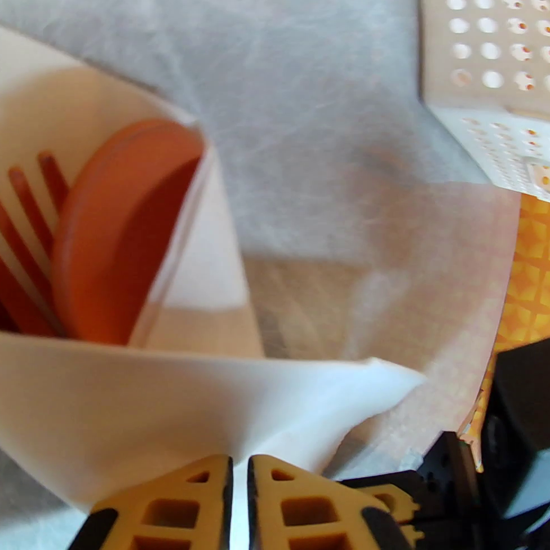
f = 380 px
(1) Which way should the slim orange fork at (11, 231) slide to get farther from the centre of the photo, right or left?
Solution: Left.
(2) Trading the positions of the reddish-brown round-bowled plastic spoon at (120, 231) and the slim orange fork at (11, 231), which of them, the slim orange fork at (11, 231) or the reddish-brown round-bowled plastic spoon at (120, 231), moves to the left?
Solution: The reddish-brown round-bowled plastic spoon.
